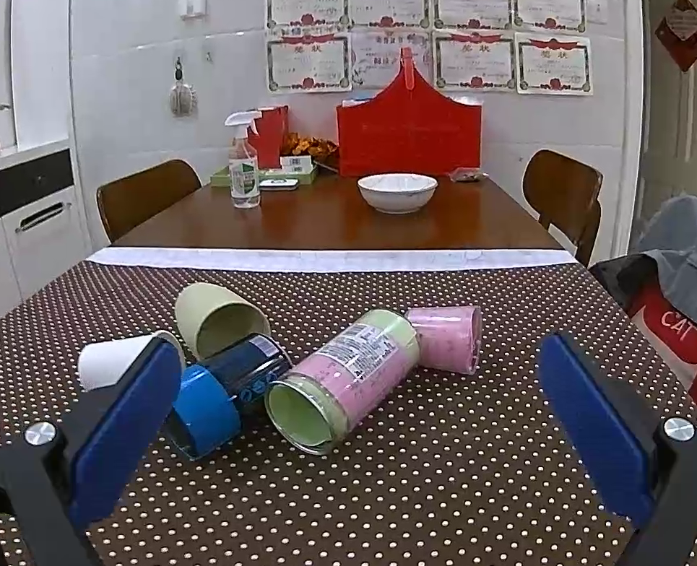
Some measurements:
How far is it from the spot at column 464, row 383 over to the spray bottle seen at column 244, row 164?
0.814m.
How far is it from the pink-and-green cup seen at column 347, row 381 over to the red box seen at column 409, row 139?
1.054m.
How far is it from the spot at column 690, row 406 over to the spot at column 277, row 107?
1.377m.
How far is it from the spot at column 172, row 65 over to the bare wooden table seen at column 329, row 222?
1.027m.
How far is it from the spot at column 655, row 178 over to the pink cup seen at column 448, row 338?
2.448m.
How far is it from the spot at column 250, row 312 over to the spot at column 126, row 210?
0.782m.
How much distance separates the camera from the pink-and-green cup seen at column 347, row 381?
0.352m.
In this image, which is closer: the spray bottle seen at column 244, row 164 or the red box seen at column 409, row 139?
The spray bottle.
